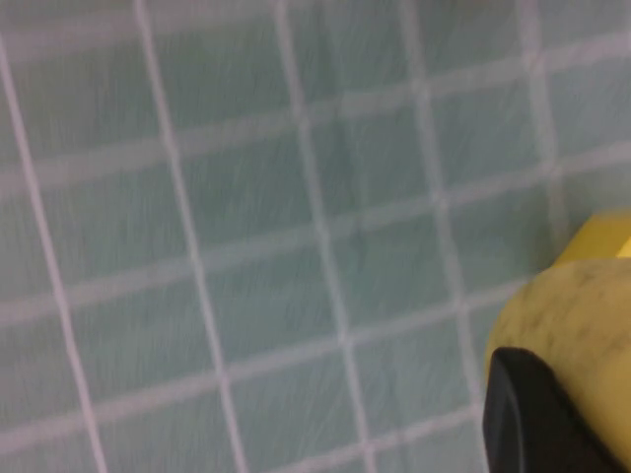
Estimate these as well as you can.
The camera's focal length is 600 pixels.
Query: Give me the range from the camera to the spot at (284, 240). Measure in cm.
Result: Depth: 25.1 centimeters.
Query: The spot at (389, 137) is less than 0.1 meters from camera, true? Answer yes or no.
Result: no
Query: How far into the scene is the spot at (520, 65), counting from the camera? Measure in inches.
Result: Roughly 10.6 inches.
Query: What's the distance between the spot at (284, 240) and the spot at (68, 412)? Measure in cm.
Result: That's roughly 10.8 centimeters.
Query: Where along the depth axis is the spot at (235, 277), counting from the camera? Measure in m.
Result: About 0.248 meters from the camera.
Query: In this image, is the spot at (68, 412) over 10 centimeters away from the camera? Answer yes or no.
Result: yes
